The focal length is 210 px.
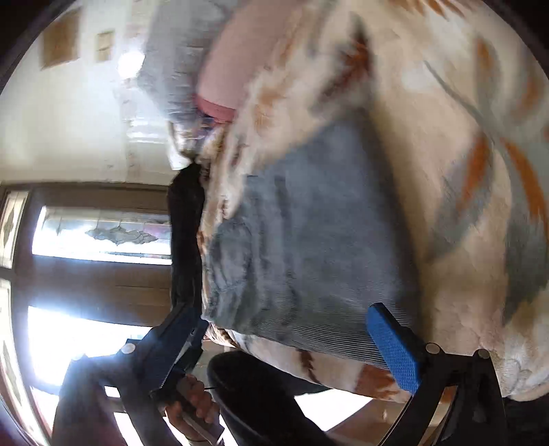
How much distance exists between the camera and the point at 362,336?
13.0cm

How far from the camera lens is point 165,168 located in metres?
1.347

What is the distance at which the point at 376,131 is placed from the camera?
0.132 meters

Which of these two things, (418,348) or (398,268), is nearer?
(418,348)

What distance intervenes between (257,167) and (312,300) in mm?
250

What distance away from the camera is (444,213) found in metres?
0.090

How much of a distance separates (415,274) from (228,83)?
735 mm

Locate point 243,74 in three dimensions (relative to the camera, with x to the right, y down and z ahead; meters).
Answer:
(-0.105, -0.524, 0.507)

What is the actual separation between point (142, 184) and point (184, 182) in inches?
29.29

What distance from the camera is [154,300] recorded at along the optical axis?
43.46 inches

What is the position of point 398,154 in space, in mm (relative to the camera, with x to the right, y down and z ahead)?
(82, -58, 117)

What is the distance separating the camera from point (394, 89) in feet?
0.362

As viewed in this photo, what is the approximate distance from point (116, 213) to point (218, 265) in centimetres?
130.6

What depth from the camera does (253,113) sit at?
0.407m

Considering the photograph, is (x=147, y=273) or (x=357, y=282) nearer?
(x=357, y=282)

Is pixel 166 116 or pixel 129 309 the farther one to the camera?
pixel 129 309

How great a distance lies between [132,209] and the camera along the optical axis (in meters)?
1.243
